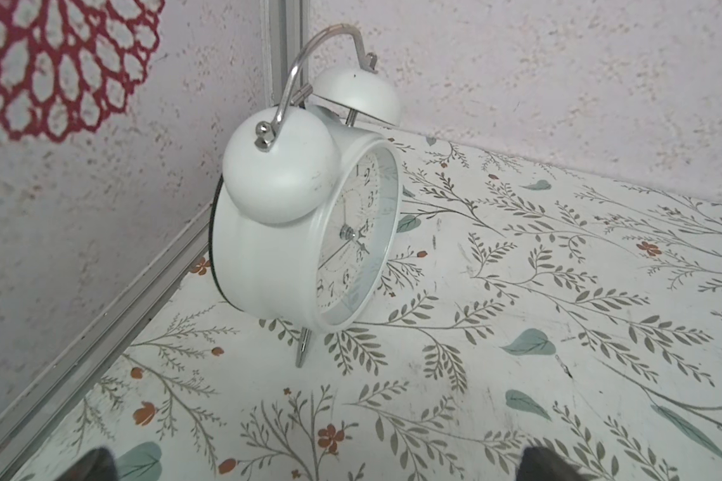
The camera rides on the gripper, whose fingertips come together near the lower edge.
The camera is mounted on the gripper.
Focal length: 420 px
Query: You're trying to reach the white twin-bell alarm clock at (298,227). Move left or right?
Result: left
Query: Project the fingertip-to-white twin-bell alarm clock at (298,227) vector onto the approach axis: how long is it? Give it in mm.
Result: 97 mm
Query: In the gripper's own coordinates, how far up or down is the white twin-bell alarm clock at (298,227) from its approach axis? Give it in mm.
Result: 8 mm up
